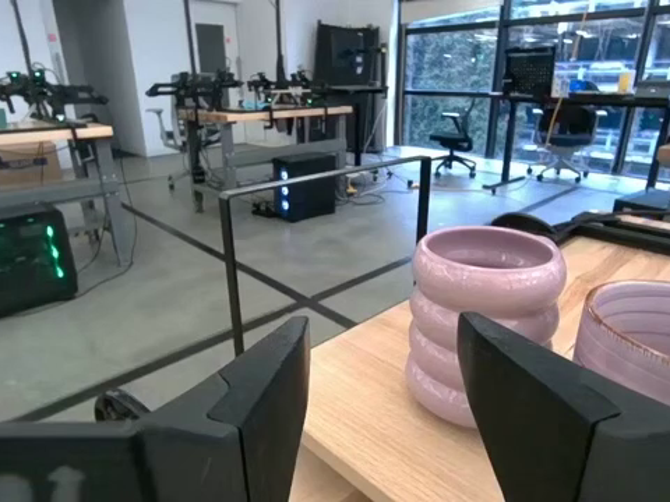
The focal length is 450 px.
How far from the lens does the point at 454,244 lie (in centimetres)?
28.2

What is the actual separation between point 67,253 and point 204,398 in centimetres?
265.9

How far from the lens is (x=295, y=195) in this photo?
3.545 meters

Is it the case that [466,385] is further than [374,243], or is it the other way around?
[374,243]

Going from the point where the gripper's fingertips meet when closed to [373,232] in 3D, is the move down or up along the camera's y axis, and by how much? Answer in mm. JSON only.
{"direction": "up", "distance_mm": 163}

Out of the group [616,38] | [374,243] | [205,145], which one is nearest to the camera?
[374,243]

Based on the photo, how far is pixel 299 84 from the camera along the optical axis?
12.742ft

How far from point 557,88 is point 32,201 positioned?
3.964 m

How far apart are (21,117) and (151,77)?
3.150 metres

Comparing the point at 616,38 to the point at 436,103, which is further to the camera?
the point at 436,103

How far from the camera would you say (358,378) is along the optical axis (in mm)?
328

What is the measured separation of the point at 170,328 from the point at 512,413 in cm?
221.0

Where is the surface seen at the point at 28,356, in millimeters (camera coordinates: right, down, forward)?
(-1299, 447, 1907)

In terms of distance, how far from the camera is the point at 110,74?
18.438ft

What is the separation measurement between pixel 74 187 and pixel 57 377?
3.743 ft

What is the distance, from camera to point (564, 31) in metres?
4.422

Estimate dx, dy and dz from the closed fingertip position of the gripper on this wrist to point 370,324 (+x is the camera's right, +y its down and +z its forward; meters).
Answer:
(0.020, 0.044, 0.288)

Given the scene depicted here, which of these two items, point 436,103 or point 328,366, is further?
point 436,103

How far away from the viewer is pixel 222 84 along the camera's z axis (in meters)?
3.436

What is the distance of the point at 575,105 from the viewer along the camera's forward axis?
4106 mm

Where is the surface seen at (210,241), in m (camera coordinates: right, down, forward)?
(-0.885, -0.064, 3.216)

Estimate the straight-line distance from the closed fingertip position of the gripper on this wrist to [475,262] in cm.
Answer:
18.8

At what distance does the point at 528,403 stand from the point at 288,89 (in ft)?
13.228

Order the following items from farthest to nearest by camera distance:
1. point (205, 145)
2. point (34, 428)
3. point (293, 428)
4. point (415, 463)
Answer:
point (205, 145) → point (415, 463) → point (293, 428) → point (34, 428)

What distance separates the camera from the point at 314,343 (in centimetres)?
200.7

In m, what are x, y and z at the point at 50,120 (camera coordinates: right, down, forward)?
(-1.611, -0.740, 2.563)

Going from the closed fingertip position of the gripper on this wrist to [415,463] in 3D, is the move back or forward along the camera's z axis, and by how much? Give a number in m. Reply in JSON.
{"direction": "forward", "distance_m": 0.146}
